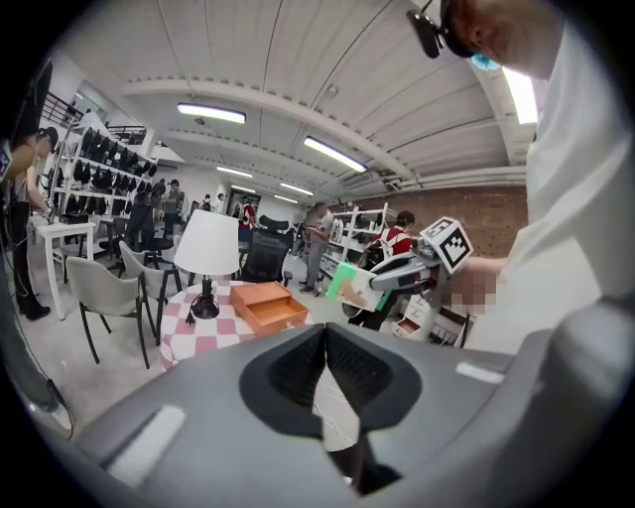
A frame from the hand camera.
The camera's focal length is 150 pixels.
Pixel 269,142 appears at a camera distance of 9.5 ft.
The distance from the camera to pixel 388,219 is 10.1 ft.
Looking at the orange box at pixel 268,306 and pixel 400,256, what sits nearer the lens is pixel 400,256.
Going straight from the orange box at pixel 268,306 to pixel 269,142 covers 12.1 ft.
